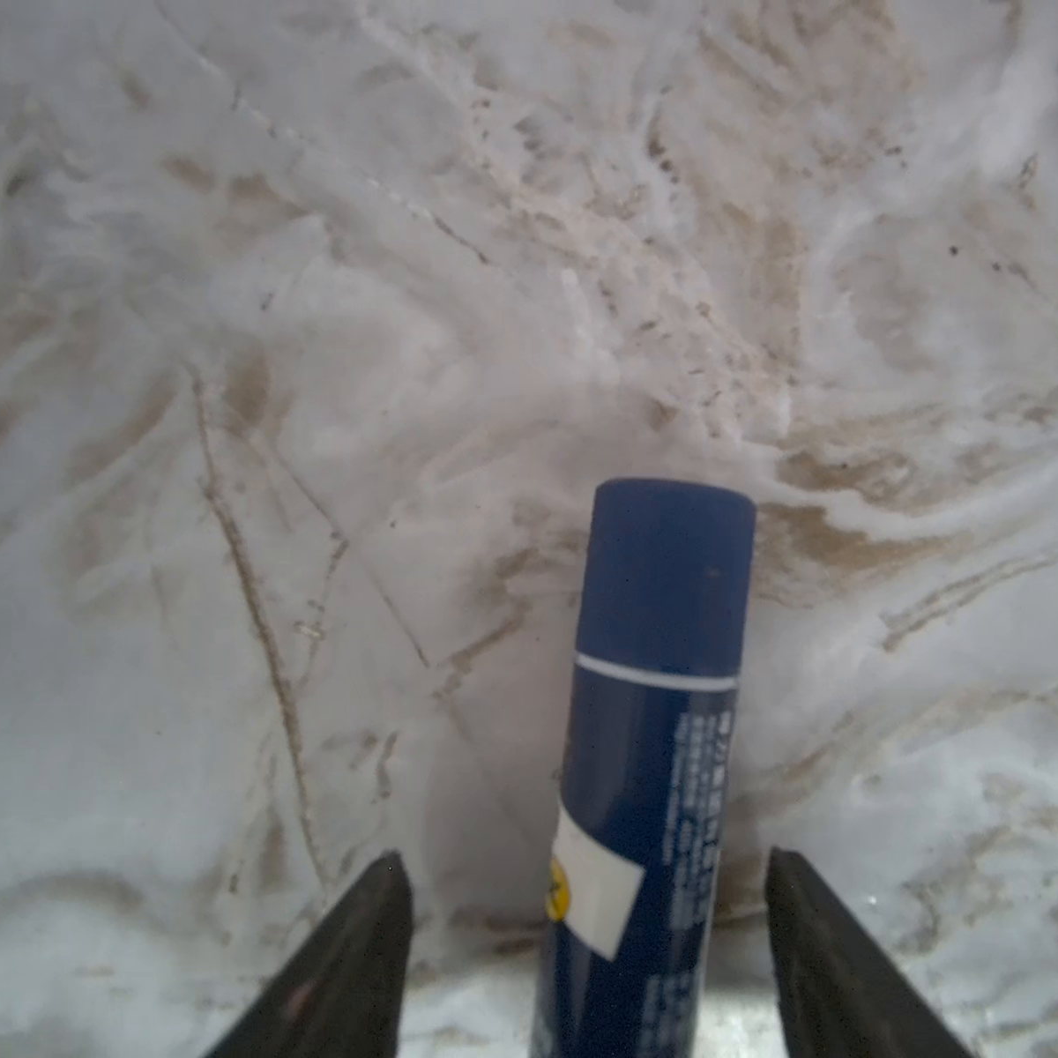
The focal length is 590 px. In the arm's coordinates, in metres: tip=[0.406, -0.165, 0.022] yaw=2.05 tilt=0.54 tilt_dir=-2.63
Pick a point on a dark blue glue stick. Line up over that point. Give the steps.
Dark blue glue stick: at (636, 846)
Where the gripper would land: (587, 901)
Error right in the picture ≈ 0.006 m
Error up in the picture ≈ 0.015 m
Picture right, in the arm's axes = (cos(yaw), sin(yaw)) = (cos(2.05), sin(2.05)) = (-0.461, 0.887)
Picture up, in the arm's axes = (-sin(yaw), cos(yaw)) = (-0.887, -0.461)
Move = error right · picture right + error up · picture up = 0.006 · (-0.461, 0.887) + 0.015 · (-0.887, -0.461) = (-0.016, -0.002) m
Target = tip + move = (0.406, -0.165) + (-0.016, -0.002) = (0.390, -0.167) m
Length of the move = √((-0.016)² + (-0.002)²) = 0.016 m
Lined up before the move (within 0.02 m)? 0.016 < 0.02, so yes
